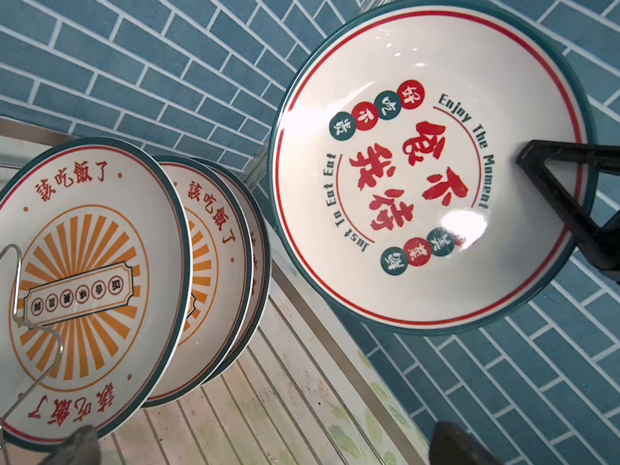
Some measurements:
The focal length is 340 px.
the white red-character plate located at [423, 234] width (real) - 6.7 in
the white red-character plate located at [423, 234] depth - 9.2 in
